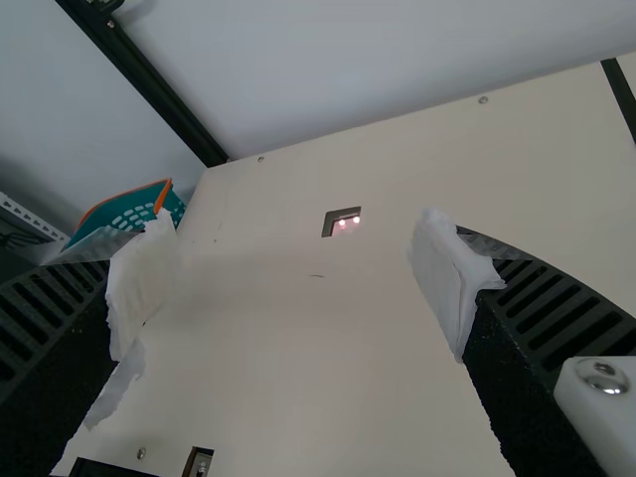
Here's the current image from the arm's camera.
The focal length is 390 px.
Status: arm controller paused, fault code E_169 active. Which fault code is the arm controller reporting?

The arm controller is reporting fault code E_169.

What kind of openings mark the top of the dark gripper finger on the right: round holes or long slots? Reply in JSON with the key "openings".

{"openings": "long slots"}

How much distance separates the camera from the spot at pixel (64, 136)?

97.5 cm.

Tell me the distance between the camera and the worktop at (328, 359).

49.3 cm.

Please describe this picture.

Two dark gripper fingers with pale, ragged wrapping at their tips reach over a mostly bare cream tabletop, with a teal basket beyond the left finger and pale walls behind.

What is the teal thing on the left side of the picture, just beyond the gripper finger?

It is a teal plastic basket with holes in its side and an orange rim.

Less than 30 cm between the lens and the spot at pixel (241, 415)? Yes or no?

No.

